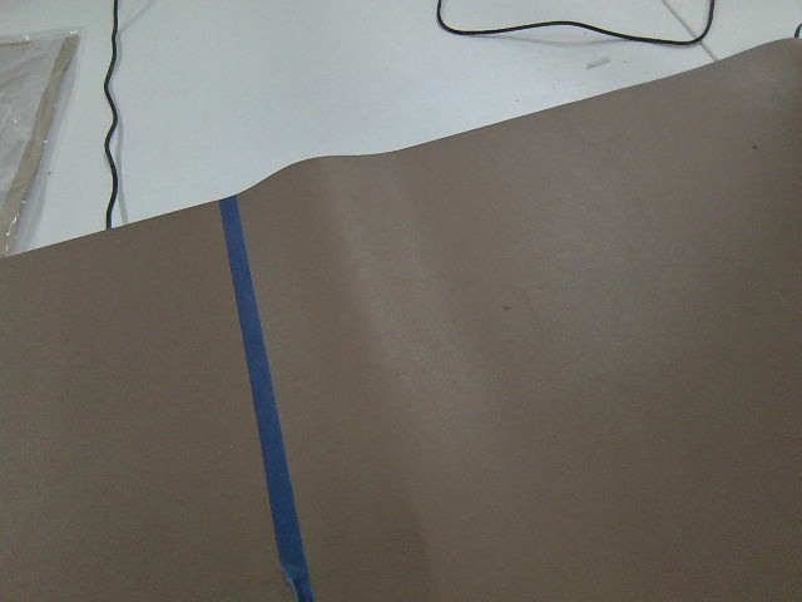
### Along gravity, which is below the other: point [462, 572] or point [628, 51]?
point [628, 51]

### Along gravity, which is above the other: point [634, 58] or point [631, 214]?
point [631, 214]

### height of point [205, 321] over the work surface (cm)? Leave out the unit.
10.3

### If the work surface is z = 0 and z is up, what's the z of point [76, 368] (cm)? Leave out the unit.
10.2

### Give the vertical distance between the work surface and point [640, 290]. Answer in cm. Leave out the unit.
10.5

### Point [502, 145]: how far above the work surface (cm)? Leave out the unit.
10.4

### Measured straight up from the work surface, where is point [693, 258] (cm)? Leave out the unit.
10.5

